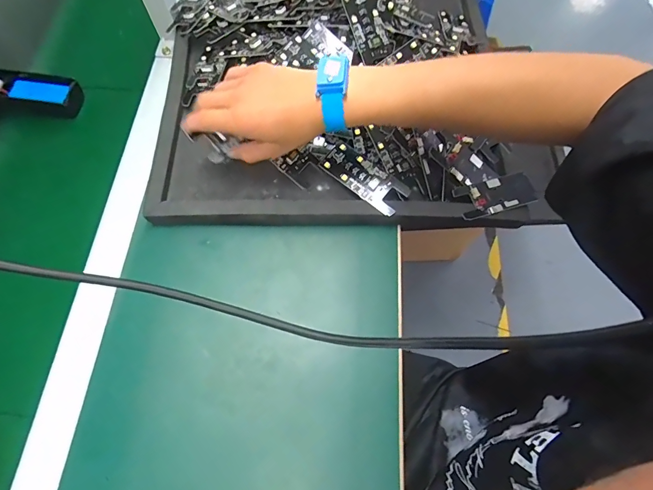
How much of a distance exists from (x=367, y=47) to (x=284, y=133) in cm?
17.4

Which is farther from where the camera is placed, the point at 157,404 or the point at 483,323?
the point at 483,323

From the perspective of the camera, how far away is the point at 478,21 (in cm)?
52.5

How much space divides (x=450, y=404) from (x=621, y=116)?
0.327 m

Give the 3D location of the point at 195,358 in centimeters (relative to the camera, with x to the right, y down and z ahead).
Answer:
(-13.2, 11.3, 37.2)

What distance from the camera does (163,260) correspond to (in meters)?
0.403

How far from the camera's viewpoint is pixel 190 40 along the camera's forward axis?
494 millimetres

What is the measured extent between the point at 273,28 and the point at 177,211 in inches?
10.68

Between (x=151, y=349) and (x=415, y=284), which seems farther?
(x=415, y=284)

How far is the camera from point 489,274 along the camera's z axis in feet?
3.670

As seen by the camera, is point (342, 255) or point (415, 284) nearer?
point (342, 255)

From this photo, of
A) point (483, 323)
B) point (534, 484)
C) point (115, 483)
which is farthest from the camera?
point (483, 323)

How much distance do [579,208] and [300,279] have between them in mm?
264

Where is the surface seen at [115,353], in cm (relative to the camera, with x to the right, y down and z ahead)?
(-20.3, 10.5, 35.8)

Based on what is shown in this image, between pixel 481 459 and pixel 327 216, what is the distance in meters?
0.260

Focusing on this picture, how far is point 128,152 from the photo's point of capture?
17.73 inches

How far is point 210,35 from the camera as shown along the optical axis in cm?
49.1

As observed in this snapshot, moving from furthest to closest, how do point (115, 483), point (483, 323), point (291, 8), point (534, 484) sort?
point (483, 323), point (291, 8), point (115, 483), point (534, 484)

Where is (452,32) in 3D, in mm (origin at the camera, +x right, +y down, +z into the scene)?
(171, -288, 502)

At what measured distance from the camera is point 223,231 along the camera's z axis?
1.368ft

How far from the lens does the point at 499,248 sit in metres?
1.085

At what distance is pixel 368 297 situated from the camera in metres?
0.391

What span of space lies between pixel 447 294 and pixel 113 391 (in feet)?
3.268
